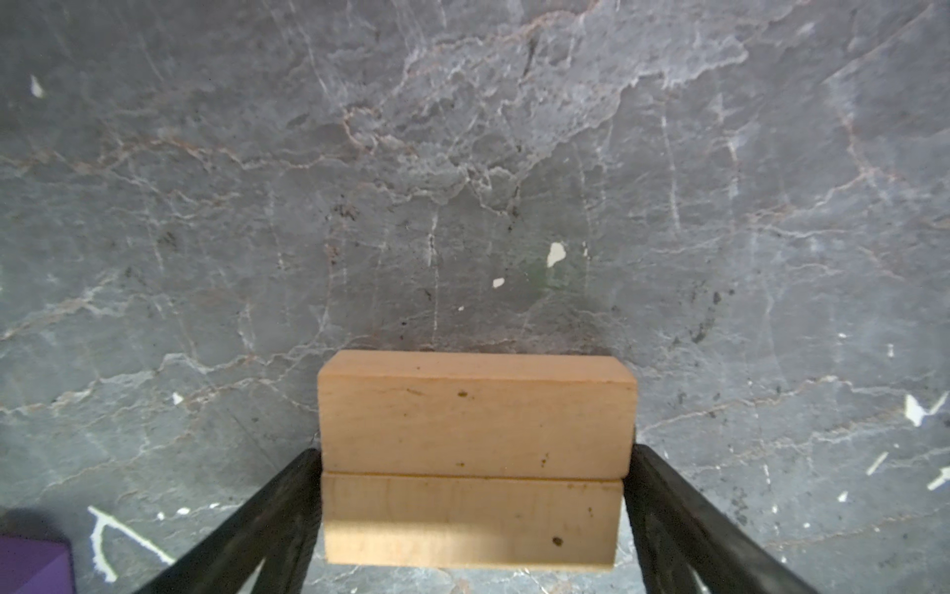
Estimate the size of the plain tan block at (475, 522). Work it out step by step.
True size ≈ 7.3 cm
Opposite edges: (323, 518), (617, 526)
Size in pixels = √((617 - 323)² + (526 - 518)²) = 294 px
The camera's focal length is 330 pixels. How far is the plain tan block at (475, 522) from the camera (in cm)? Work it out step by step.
Depth = focal length · true size / size in pixels = 330 · 7.3 / 294 = 8.2 cm
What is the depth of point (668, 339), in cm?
9.1
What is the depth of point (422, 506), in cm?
8.2
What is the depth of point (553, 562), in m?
0.084
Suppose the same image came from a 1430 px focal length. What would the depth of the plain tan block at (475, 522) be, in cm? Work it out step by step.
Depth = focal length · true size / size in pixels = 1430 · 7.3 / 294 = 35.5 cm
